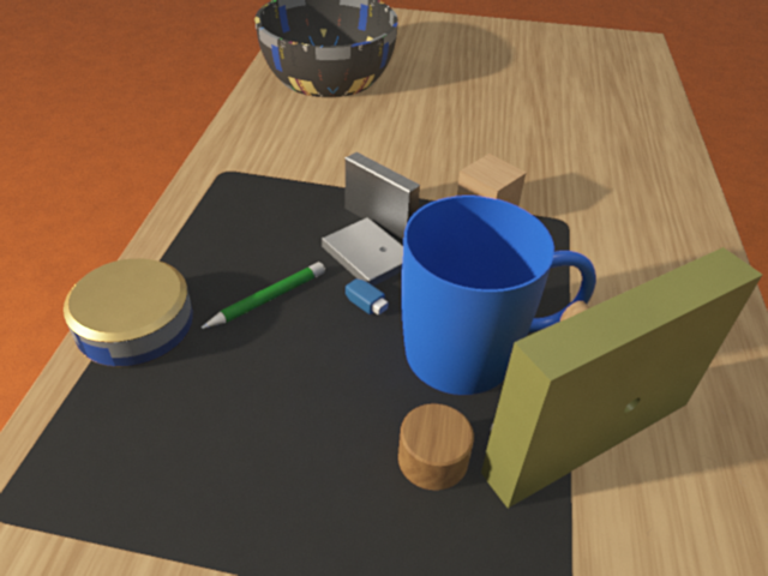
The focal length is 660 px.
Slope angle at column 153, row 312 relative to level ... 0 degrees
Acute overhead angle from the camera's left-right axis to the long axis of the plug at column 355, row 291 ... 43 degrees
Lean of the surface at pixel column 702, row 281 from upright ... 90 degrees
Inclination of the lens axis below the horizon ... 44 degrees
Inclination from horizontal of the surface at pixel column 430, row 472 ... 90 degrees
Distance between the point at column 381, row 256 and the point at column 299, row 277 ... 2.8 in
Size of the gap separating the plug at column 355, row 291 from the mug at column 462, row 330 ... 1.0 in
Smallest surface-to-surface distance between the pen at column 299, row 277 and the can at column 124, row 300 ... 0.3 in
